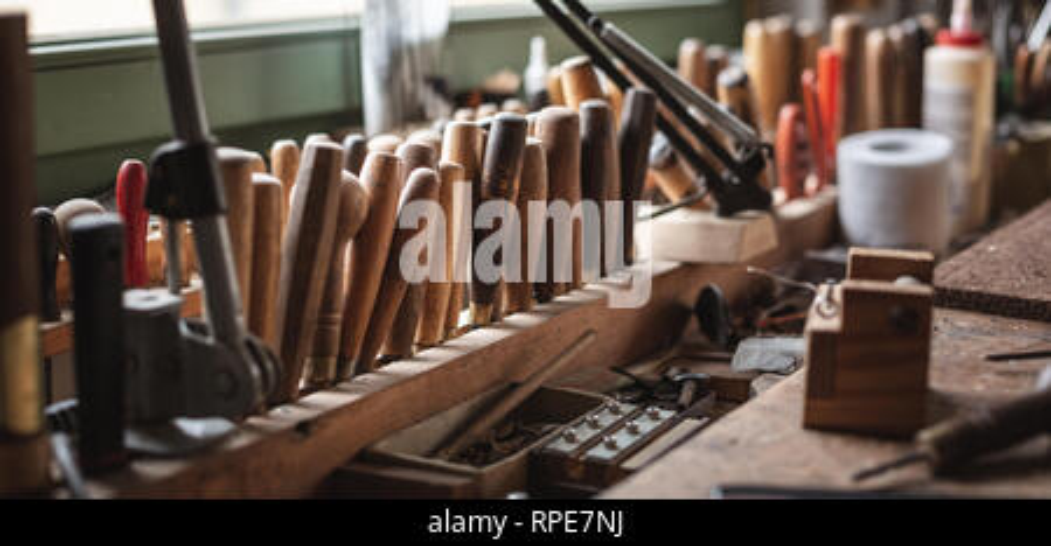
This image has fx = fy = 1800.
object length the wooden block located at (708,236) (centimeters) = 10.0
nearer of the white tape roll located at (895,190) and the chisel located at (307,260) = chisel
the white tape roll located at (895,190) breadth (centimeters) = 9.7
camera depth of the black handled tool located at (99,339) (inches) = 34.4
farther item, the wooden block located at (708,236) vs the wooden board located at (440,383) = wooden block
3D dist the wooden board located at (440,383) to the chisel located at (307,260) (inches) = 4.7
